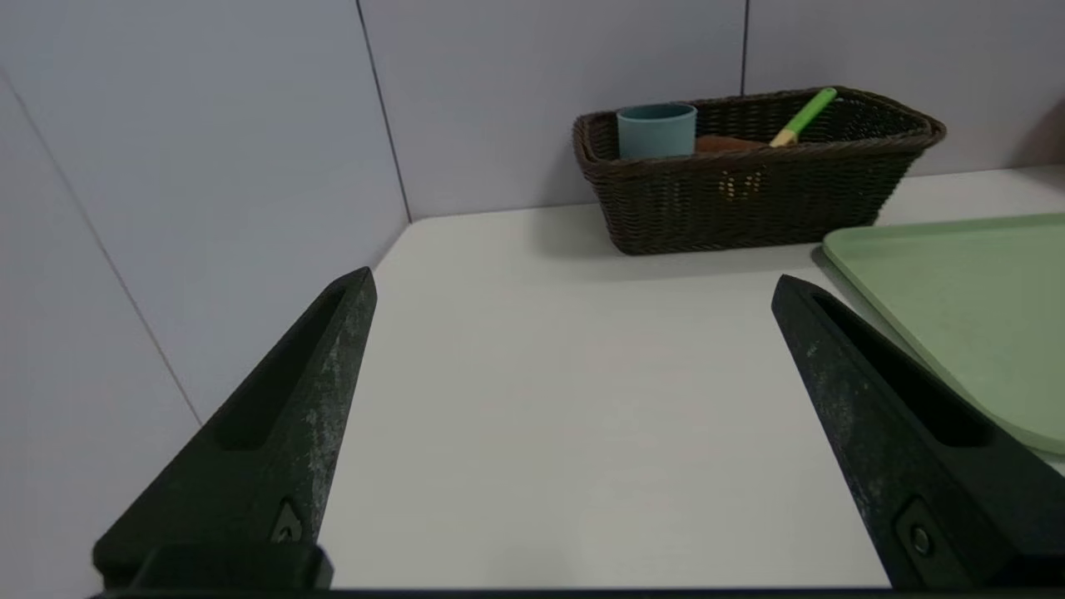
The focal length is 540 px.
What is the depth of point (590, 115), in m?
0.59
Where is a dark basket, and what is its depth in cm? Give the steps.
Position in the image: (754, 195)
Edges: (592, 189), (924, 152)
Size in the image = √((924 - 592)² + (189 - 152)²) = 334 px
Actual size ≈ 26.1 cm
Depth = focal length · actual size / size in the image = 540 · 26.1 / 334 = 42.2 cm
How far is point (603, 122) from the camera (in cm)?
58.9
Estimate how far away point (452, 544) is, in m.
0.25
